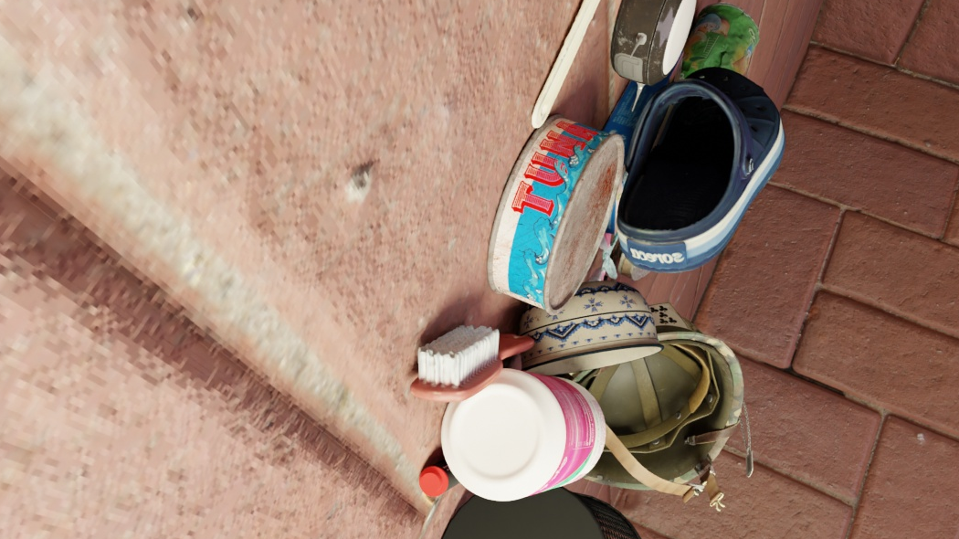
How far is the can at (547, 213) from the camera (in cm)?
57.4
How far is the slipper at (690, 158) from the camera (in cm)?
65.6
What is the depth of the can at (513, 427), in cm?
63.0
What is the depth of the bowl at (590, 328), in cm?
66.2
